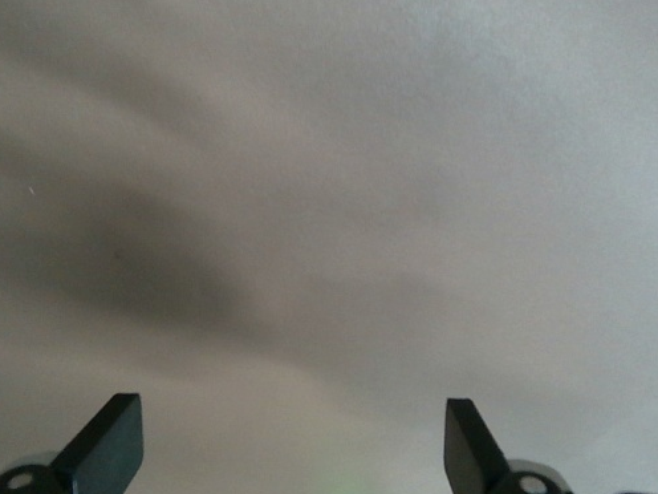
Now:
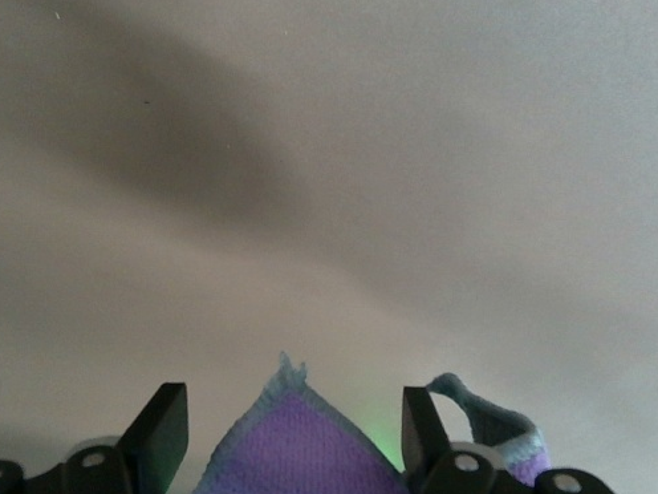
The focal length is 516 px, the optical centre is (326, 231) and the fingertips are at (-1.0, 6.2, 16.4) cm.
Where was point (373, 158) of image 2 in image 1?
[336, 289]
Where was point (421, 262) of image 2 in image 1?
[386, 371]
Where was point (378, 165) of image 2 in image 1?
[342, 294]
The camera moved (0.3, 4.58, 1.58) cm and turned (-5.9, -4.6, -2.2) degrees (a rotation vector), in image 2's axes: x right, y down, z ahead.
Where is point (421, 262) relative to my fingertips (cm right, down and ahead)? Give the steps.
Same point in image 1: (386, 371)
Lens distortion: small
Without the rotation = (386, 371) rotated by (5.9, 4.6, 2.2) degrees = (422, 320)
Parallax in y = 320 - 262 = 58 px
Pixels from centre = 320 - 231 = 89 px
Depth = (focal length · move down - pixels from centre · move ahead) / parallax = (516 · 4.58 - 89 · 1.58) / 58 = (2363.28 - 140.62) / 58 = 2222.66 / 58 = 38.3 cm
Right of the camera = (x - centre x) · depth / focal length = (421 - 326) · 38.3 / 516 = 7.1 cm
Down from the camera = (y - centre y) · depth / focal length = (262 - 231) · 38.3 / 516 = 2.3 cm
From the fingertips = (right, down, depth) - fingertips = (7.1, 2.3, 38.3) - (-1.0, 6.2, 16.4) = (8.1, -3.9, 21.9) cm
Between the fingers? no
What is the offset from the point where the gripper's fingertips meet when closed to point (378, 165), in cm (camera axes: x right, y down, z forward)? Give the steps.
Same point in image 1: (342, 294)
Lens distortion: small
Without the rotation = (342, 294) rotated by (5.9, 4.6, 2.2) degrees = (382, 242)
Parallax in y = 242 - 165 = 77 px
Pixels from centre = 242 - 231 = 11 px
Depth = (focal length · move down - pixels from centre · move ahead) / parallax = (516 · 4.58 - 11 · 1.58) / 77 = (2363.28 - 17.38) / 77 = 2345.9 / 77 = 30.5 cm
Right of the camera = (x - centre x) · depth / focal length = (378 - 326) · 30.5 / 516 = 3.1 cm
Down from the camera = (y - centre y) · depth / focal length = (165 - 231) · 30.5 / 516 = -3.9 cm
From the fingertips = (right, down, depth) - fingertips = (3.1, -3.9, 30.5) - (-1.0, 6.2, 16.4) = (4.1, -10.1, 14.1) cm
Between the fingers? no
